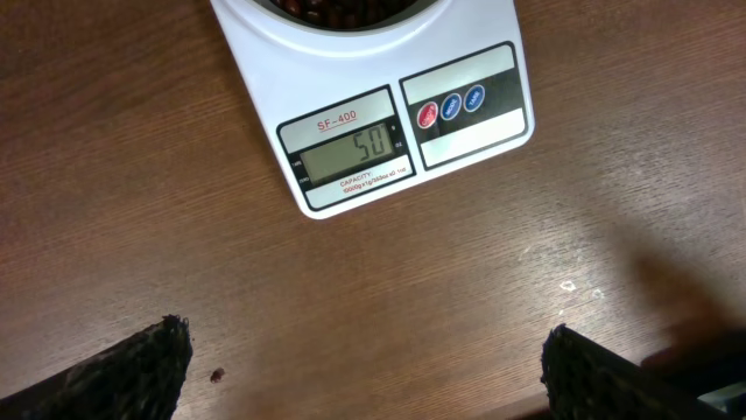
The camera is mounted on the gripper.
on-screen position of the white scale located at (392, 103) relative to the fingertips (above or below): above
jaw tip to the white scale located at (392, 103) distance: 0.153 m
